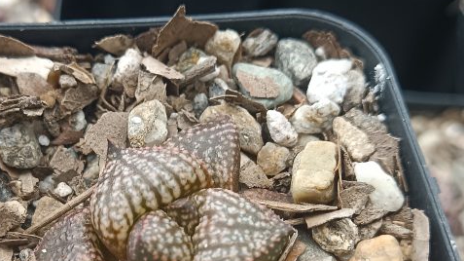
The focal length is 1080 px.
How far does the thick succulent leaf at x=141, y=190 sit from the succulent plant at x=168, y=239, in centimeters? -> around 0.8 centimeters
